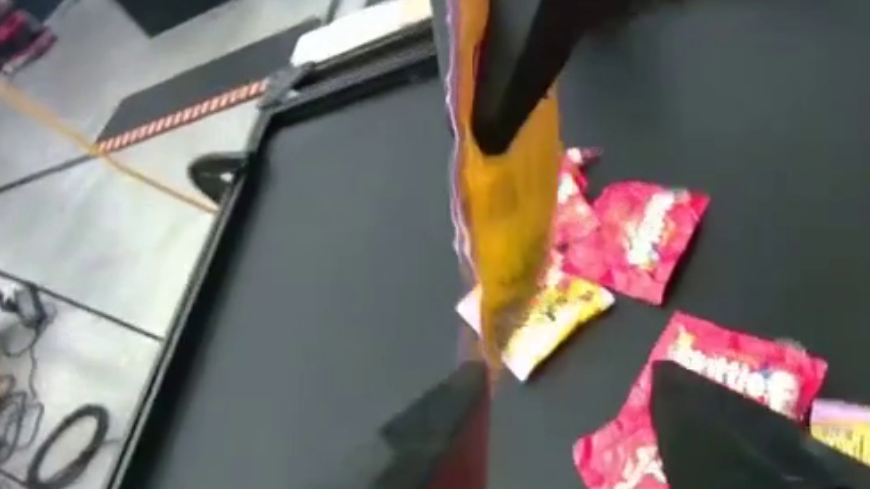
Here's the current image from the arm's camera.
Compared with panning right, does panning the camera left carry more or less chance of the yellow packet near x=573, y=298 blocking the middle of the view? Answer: less
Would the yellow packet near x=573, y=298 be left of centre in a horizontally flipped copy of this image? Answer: yes
